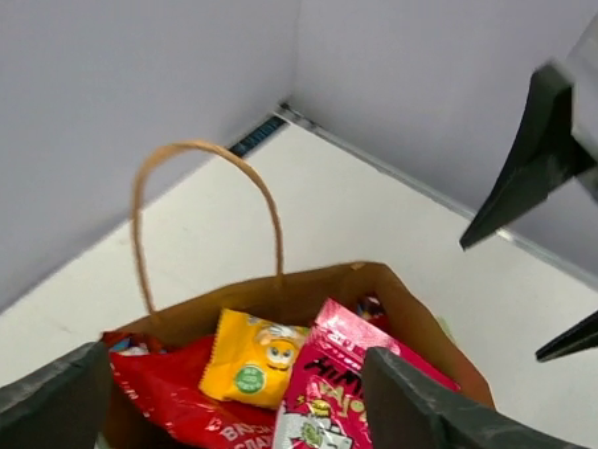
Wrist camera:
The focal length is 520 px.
Teleop check — nudging the hand 10cm forward, would it still be short of the yellow candy pack near (254, 352)? Reply YES or NO. Answer: NO
does the chip bag near (322, 436) fall within 21cm of gripper tips
Reply YES or NO. Answer: YES
